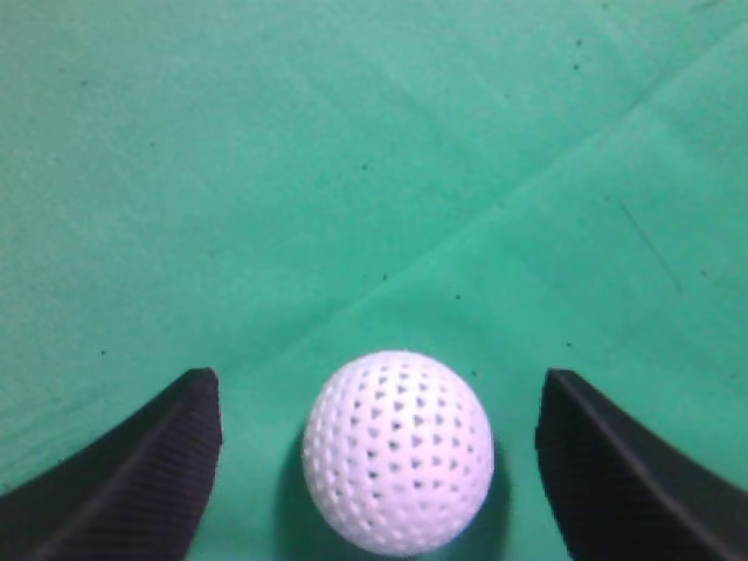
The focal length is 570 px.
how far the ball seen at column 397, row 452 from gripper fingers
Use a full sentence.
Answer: The gap from the gripper tips to the ball seen at column 397, row 452 is around 1.6 cm.
